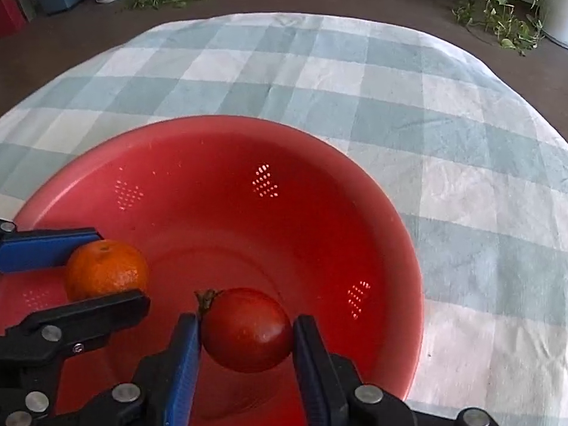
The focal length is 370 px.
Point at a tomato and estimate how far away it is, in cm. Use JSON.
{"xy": [246, 333], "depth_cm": 10.9}
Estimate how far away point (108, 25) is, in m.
1.577
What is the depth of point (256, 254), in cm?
19.9
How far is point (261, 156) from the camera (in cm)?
18.5
